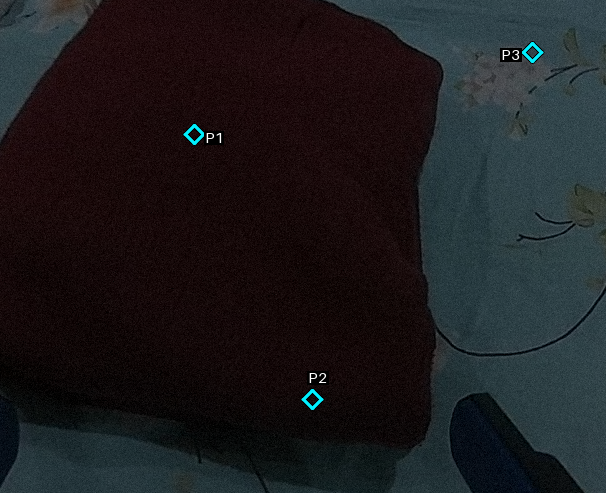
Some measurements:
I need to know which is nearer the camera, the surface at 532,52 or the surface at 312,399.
surface at 312,399
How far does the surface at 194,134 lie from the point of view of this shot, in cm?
20.5
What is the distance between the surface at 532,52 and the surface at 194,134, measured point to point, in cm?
24.2
